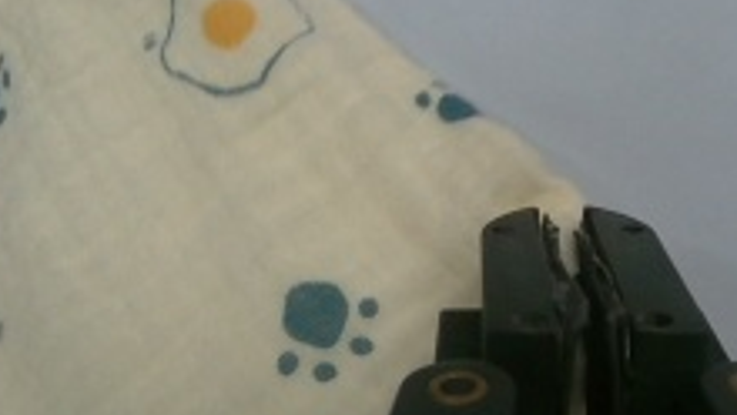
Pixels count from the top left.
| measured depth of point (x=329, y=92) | 12.6cm |
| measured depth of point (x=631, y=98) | 13.4cm |
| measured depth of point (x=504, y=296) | 7.9cm |
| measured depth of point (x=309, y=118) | 12.3cm |
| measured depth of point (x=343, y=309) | 10.1cm |
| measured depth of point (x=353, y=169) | 11.5cm |
